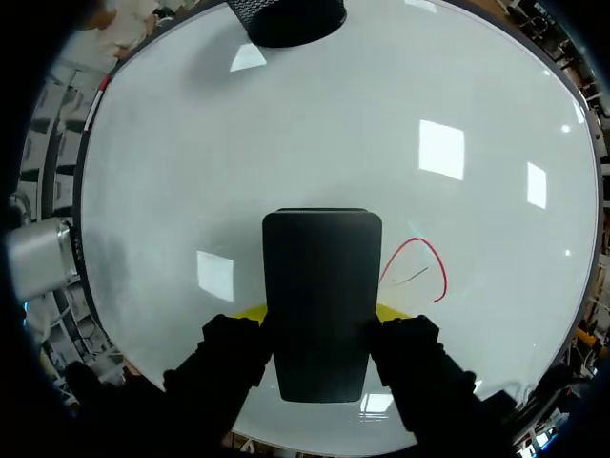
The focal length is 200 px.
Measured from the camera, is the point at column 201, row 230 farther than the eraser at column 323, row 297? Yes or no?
Yes.
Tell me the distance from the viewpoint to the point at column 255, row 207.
11.5 cm.
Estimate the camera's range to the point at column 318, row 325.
8.4 cm or so.
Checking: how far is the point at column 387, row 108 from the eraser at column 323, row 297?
Just about 10.7 cm.
